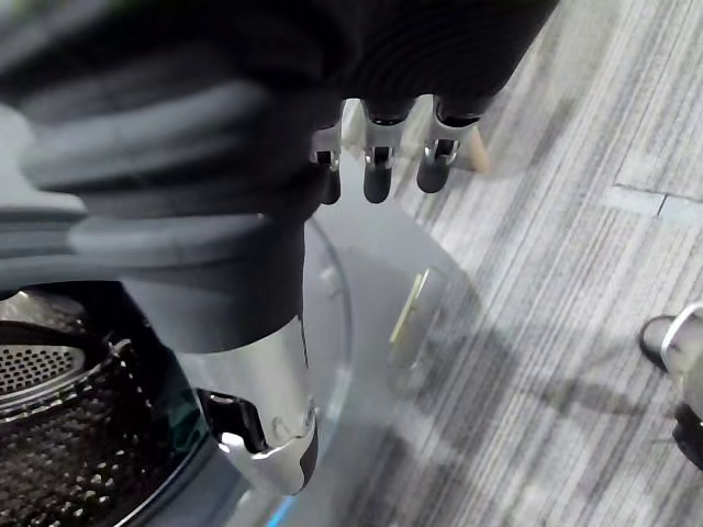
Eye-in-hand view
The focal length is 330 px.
The real-world distance between the point at (623, 193) and the point at (476, 255) is approximately 20 cm.
Measured from the camera, the farther of the point at (688, 272) and the point at (578, 21) is the point at (578, 21).
Along the camera's viewing axis, the point at (476, 255) is 53 cm out.
